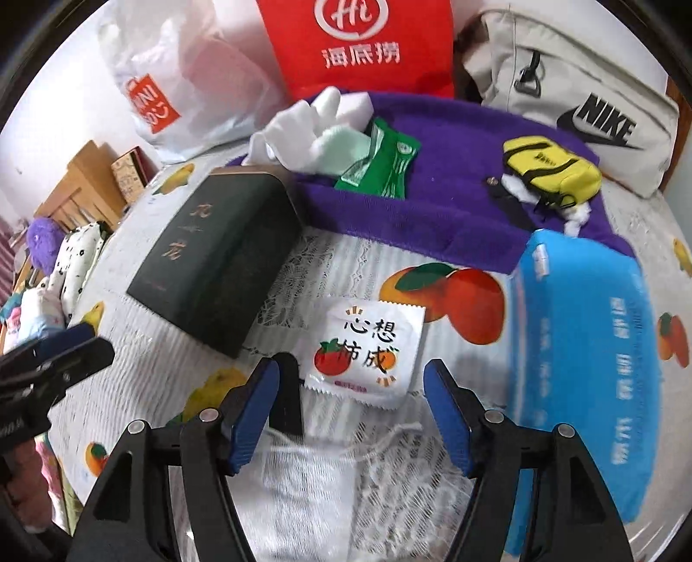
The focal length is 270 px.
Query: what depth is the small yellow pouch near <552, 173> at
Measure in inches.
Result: around 6.1 inches
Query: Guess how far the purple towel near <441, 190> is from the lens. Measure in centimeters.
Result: around 20.1 centimeters
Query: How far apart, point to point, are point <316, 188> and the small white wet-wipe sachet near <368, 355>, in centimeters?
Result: around 11.5 centimeters
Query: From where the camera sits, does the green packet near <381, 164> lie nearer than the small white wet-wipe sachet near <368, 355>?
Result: no
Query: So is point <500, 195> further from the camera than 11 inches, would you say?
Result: no
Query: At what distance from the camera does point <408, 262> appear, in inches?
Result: around 7.0 inches
